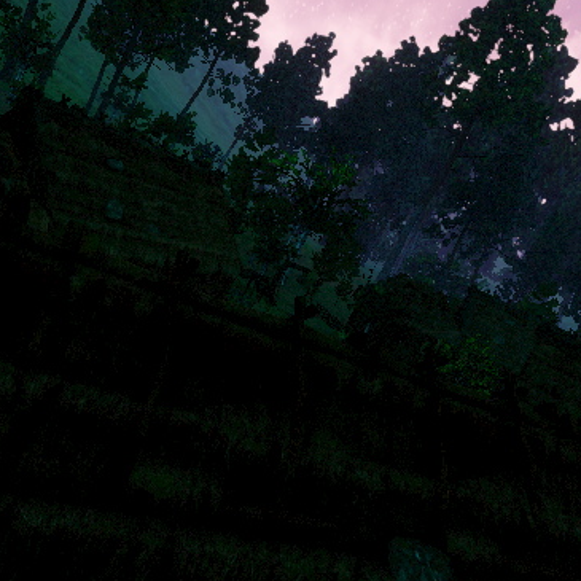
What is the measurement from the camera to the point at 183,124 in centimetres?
6118

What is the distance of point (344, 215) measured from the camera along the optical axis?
50187 millimetres

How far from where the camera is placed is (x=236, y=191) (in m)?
56.9

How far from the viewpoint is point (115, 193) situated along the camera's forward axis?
21.8 m

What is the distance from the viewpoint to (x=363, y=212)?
50.4 meters

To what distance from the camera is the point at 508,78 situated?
69.2m

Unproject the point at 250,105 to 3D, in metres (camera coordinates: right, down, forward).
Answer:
(-5.98, -27.96, 73.55)

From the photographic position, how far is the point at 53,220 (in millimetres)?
18681

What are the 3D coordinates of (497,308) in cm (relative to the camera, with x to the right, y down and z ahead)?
(1843, 125, 4545)

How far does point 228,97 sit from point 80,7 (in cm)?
2445

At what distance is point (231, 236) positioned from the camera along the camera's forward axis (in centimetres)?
2903

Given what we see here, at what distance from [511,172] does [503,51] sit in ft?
55.7

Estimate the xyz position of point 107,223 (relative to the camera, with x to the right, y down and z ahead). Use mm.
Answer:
(-7544, -2892, 20947)

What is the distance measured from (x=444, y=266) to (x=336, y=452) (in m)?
76.8

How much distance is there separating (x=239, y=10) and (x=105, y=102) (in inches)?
879

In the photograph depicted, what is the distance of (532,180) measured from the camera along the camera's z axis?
3049 inches

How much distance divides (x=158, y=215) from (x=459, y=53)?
62502mm

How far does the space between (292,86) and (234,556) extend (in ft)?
259
